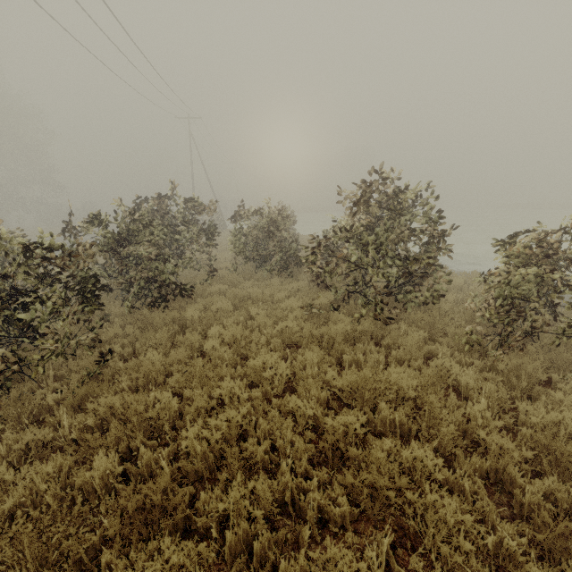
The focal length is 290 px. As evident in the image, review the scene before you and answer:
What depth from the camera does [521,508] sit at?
3.13 meters

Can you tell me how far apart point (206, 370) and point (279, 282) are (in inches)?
226

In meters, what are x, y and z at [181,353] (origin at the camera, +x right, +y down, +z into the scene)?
(-2.15, 1.39, 5.90)

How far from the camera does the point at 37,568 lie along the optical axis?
2.62 meters

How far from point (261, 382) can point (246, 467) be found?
1663 millimetres

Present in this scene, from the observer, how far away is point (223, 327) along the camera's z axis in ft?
25.6

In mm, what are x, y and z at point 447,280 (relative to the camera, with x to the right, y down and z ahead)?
(3803, -137, 6742)

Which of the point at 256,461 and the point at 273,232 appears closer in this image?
the point at 256,461

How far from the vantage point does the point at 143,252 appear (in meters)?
7.32

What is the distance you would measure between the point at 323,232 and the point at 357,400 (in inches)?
330

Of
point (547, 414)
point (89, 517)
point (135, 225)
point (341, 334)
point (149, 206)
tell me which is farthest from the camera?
point (149, 206)

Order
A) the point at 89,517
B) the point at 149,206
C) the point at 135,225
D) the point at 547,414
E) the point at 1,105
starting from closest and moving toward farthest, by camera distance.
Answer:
the point at 89,517, the point at 547,414, the point at 135,225, the point at 149,206, the point at 1,105

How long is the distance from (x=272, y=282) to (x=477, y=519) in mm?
8122

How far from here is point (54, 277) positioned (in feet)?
16.9

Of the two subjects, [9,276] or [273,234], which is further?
[273,234]

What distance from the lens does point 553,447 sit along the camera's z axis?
3.25 m

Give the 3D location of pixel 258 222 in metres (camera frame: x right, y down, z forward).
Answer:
(-1.03, -2.41, 10.80)

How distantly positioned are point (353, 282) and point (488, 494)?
4834 mm

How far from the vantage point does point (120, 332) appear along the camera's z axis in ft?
22.5

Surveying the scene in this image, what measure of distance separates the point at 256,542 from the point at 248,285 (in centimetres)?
794

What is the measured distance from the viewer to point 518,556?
104 inches

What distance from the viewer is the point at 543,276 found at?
5270 mm

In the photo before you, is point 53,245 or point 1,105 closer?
point 53,245
